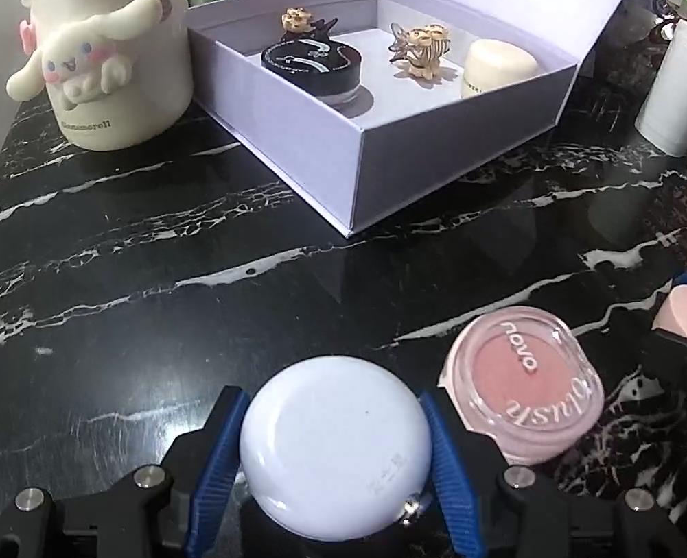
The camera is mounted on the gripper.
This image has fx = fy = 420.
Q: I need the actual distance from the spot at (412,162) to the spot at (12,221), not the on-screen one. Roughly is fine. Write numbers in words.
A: Twenty-three centimetres
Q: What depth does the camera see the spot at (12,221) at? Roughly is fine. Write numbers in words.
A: Nineteen centimetres
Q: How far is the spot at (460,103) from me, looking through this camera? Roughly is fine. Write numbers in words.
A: Eighteen centimetres
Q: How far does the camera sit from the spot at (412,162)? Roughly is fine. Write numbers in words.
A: Nineteen centimetres
